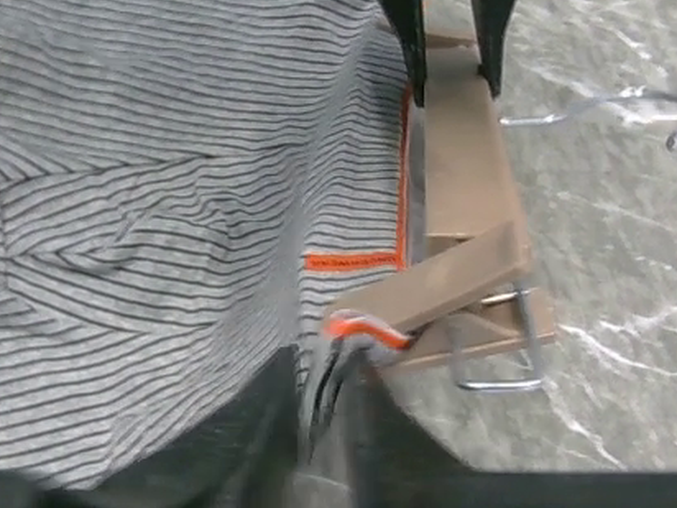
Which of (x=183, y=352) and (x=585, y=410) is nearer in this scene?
(x=183, y=352)

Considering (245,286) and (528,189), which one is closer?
(245,286)

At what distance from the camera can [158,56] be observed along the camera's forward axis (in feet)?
1.146

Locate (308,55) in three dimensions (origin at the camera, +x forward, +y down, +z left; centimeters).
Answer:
(36.7, -11.1, 1.7)

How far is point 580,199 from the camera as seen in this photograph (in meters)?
0.360

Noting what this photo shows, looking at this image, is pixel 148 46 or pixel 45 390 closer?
pixel 45 390

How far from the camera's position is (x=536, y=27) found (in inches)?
15.87

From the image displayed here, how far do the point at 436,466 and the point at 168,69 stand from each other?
0.311 m

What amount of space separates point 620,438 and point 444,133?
0.177 metres

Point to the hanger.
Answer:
[454,140]

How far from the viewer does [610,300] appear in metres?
0.339

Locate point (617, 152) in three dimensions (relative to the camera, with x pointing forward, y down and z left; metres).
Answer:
(0.377, -0.059, -0.162)

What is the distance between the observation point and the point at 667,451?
12.29 inches

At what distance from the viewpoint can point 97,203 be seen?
0.312m

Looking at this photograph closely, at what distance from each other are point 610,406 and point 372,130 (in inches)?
7.10

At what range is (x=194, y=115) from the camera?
0.339 m

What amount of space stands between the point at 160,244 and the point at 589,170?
0.784ft

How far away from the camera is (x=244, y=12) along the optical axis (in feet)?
1.215
